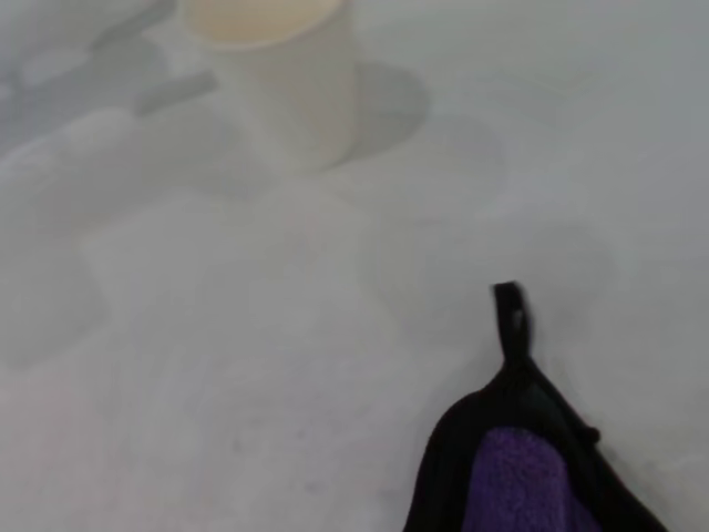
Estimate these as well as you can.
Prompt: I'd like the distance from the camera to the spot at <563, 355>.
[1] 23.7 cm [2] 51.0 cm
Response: 1

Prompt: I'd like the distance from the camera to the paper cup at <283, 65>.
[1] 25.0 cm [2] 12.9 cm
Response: 1

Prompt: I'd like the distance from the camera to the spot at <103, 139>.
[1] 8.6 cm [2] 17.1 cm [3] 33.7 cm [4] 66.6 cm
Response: 3

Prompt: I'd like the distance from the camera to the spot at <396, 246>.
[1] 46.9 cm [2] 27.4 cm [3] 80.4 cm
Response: 2

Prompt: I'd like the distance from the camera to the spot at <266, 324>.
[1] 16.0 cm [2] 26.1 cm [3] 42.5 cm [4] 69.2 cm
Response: 2

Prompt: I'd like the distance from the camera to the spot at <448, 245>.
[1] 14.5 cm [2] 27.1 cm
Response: 2

